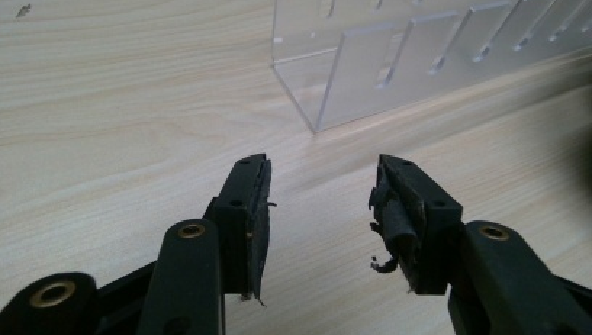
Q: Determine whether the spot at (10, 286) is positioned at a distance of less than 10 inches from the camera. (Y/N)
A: Y
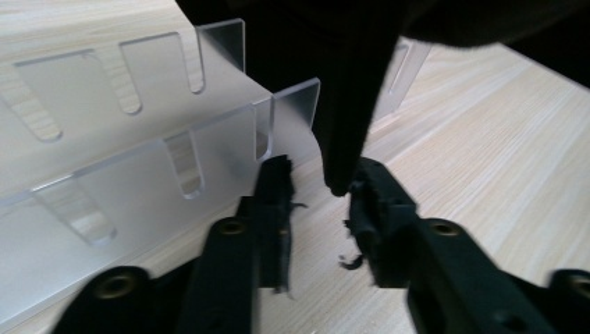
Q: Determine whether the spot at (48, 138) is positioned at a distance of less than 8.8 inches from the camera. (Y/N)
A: Y
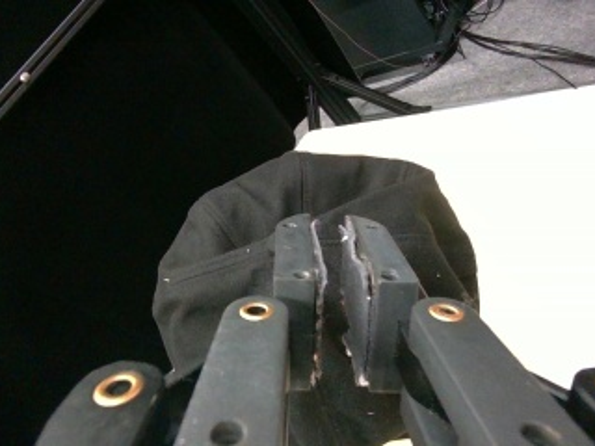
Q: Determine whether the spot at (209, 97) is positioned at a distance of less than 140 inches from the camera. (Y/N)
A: Y
